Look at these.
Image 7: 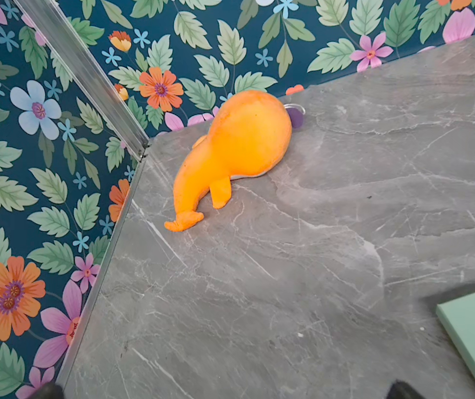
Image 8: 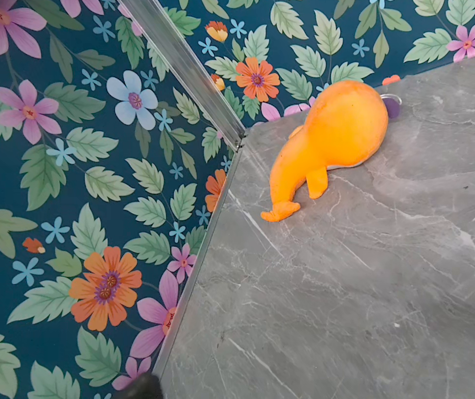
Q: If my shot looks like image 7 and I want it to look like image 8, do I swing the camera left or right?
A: Left.
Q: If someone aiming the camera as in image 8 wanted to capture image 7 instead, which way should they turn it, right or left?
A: Right.
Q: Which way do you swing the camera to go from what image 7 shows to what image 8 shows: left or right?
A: Left.
